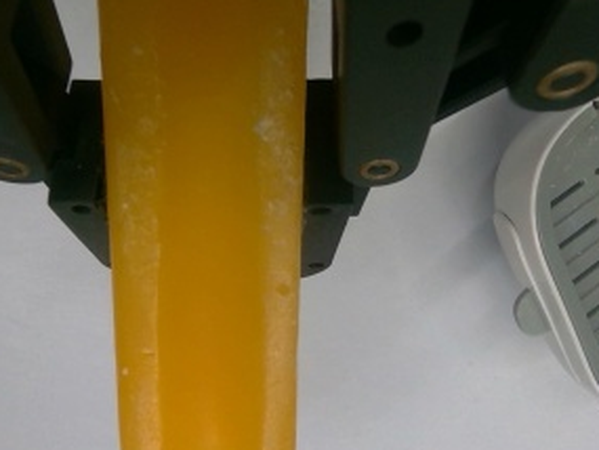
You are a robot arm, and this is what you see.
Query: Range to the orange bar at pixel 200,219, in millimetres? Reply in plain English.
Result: The z-distance from the camera to the orange bar at pixel 200,219 is 72 mm.
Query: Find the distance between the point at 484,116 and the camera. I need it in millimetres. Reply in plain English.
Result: The point at 484,116 appears at a camera distance of 205 mm.
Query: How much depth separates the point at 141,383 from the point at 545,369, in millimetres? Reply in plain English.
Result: The point at 545,369 is farther from the camera than the point at 141,383 by 166 mm.
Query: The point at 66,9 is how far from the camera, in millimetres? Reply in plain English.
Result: Relative to the camera, the point at 66,9 sits at a depth of 172 mm.
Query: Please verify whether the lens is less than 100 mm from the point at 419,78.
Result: Yes.
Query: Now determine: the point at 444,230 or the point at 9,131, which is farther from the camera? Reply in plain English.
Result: Depth comparison of the point at 444,230 and the point at 9,131: the farther is the point at 444,230.
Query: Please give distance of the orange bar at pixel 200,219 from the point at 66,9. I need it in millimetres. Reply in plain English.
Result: The direct distance between the orange bar at pixel 200,219 and the point at 66,9 works out to 151 mm.
